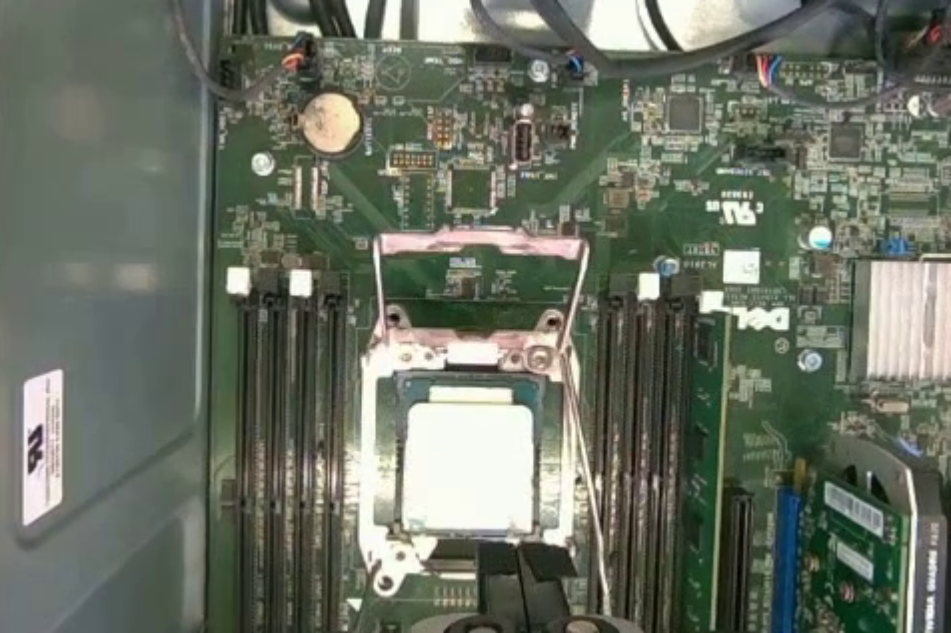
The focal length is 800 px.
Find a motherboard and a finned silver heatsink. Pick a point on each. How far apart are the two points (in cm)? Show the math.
Motherboard: pixel (696, 332), depth: about 27.4 cm
Finned silver heatsink: pixel (922, 312), depth: about 27.7 cm
Gap across the image: about 8.1 cm
Depth gap = 27.7 - 27.4 = 0.3 cm
Distance = sqrt(gap across the image^2 + depth gap^2) = sqrt(8.1^2 + 0.3^2) = 8.1 cm
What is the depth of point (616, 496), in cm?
28.4
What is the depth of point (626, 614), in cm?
28.5
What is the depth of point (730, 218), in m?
0.283
